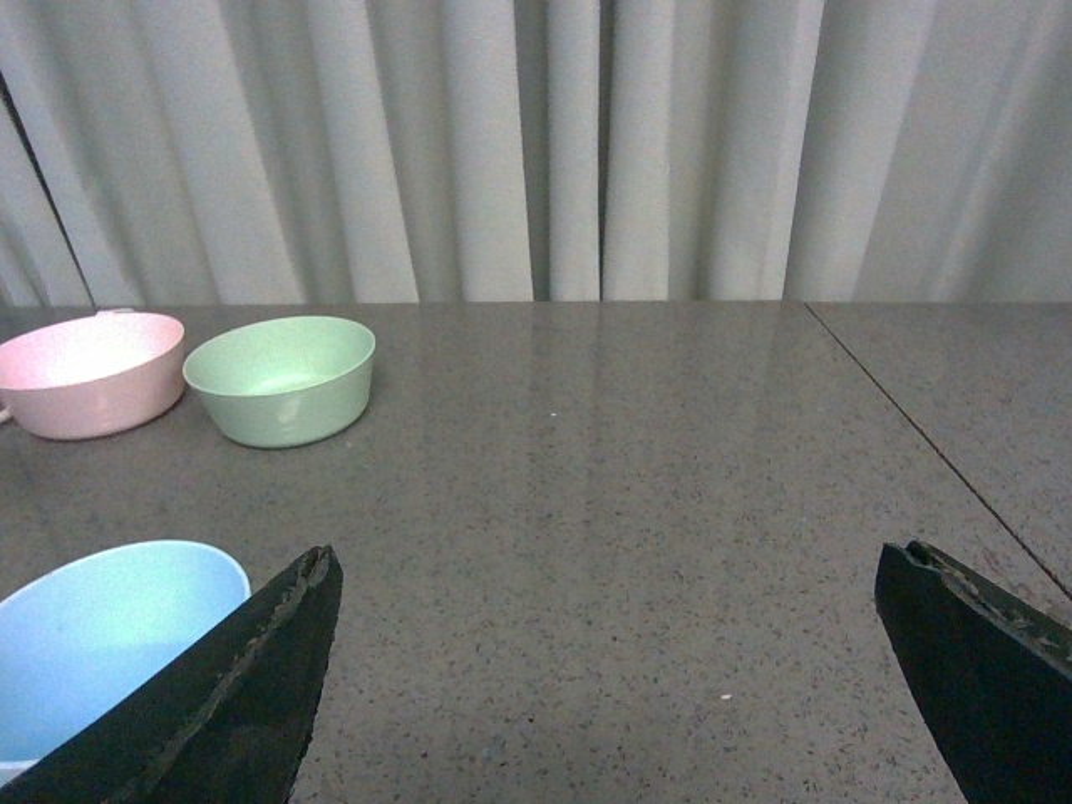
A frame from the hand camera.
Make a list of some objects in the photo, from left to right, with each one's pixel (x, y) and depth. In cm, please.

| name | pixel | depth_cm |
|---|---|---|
| light blue bowl | [84, 635] | 21.3 |
| pink bowl | [106, 372] | 48.6 |
| white curtain | [153, 151] | 58.5 |
| light green bowl | [277, 382] | 48.2 |

